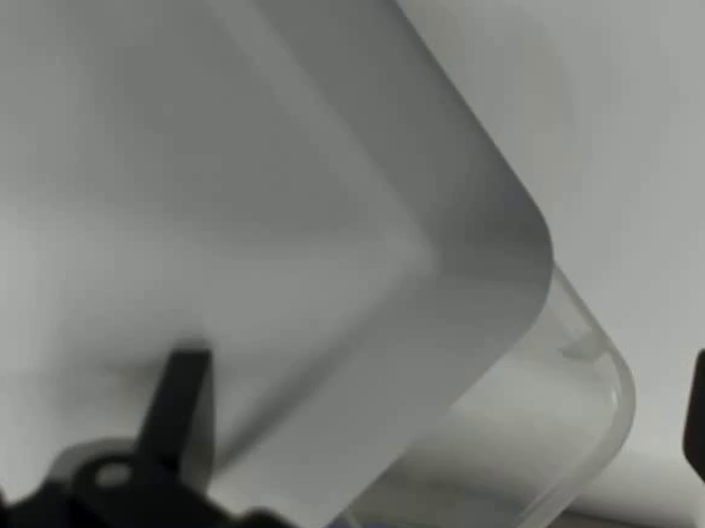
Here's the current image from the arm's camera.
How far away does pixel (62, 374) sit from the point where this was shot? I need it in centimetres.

It's roughly 15.0 centimetres from the lens.

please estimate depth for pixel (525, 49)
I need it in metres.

Maybe 0.316 metres.

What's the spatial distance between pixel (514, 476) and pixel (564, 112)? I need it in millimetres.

I get 134 millimetres.

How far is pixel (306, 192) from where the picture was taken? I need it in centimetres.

15.8 centimetres.

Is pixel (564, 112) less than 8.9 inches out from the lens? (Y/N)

N

